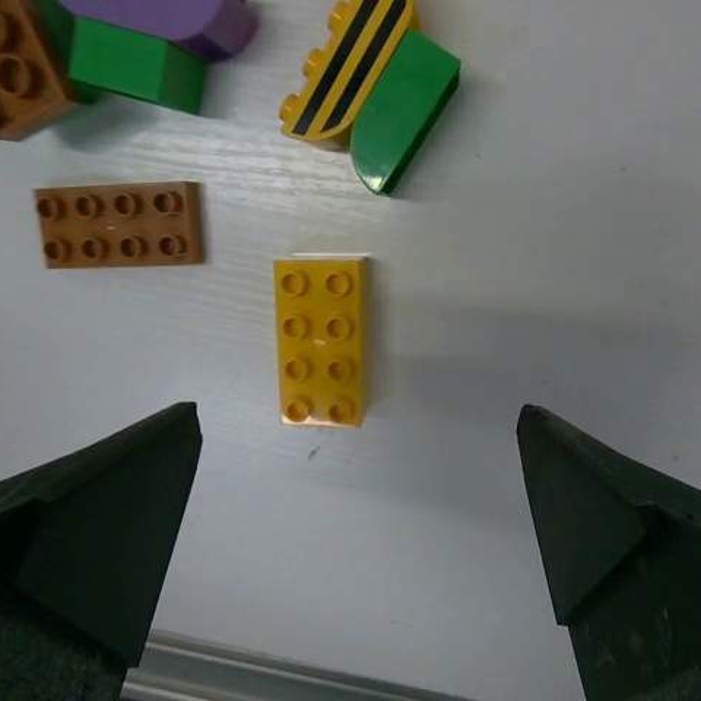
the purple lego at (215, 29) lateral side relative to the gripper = left
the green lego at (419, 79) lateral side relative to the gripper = right
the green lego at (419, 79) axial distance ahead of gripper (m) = 0.094
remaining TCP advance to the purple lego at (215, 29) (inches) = 4.5
